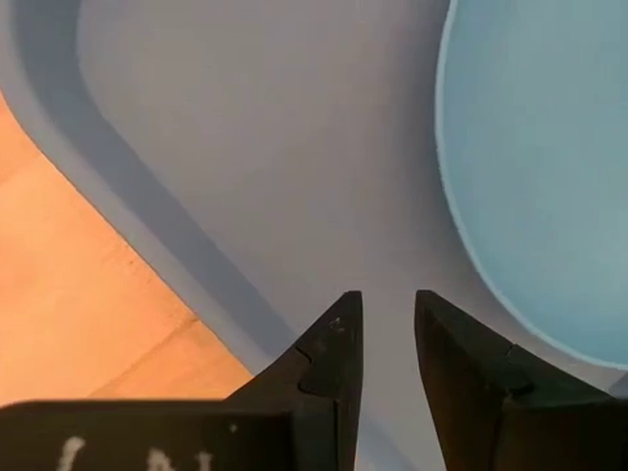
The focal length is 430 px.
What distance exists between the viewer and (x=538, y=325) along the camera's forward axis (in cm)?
19.0

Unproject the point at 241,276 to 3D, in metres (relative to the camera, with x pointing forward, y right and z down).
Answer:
(0.195, -0.032, 0.019)

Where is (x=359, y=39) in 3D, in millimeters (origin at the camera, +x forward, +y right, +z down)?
(185, 20, -86)

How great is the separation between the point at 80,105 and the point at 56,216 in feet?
0.15

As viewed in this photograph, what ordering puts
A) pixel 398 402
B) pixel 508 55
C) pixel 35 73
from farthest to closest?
pixel 398 402, pixel 508 55, pixel 35 73

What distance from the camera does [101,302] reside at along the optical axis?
0.19m

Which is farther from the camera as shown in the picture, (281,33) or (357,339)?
(281,33)

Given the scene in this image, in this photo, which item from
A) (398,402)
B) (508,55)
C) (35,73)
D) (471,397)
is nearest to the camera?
(471,397)

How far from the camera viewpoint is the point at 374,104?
0.19 m

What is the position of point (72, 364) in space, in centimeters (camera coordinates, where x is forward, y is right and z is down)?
(19.5, -10.6, 5.7)

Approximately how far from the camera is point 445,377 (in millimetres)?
79

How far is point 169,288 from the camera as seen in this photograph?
19.4 centimetres

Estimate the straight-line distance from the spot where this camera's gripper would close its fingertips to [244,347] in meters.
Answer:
0.10

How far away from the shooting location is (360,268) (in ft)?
0.66

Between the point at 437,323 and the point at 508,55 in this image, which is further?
the point at 508,55

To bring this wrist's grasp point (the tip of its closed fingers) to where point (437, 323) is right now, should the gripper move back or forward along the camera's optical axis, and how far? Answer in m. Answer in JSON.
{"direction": "back", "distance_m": 0.026}

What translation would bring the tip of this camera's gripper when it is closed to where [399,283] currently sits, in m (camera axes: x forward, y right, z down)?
(0.096, 0.022, 0.003)

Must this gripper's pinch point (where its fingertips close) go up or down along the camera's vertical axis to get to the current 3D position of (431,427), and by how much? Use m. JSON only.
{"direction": "down", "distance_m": 0.081}

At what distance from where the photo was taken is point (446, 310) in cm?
8.8

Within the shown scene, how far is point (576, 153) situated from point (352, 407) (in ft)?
0.63

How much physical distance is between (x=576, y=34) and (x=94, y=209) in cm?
23.2

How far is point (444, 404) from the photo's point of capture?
7.9cm

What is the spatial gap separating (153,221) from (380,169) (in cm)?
10.0

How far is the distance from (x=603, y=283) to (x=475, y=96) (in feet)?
0.38

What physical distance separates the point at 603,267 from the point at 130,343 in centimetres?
23.1

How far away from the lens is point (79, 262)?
188 millimetres

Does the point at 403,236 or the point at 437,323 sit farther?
the point at 403,236
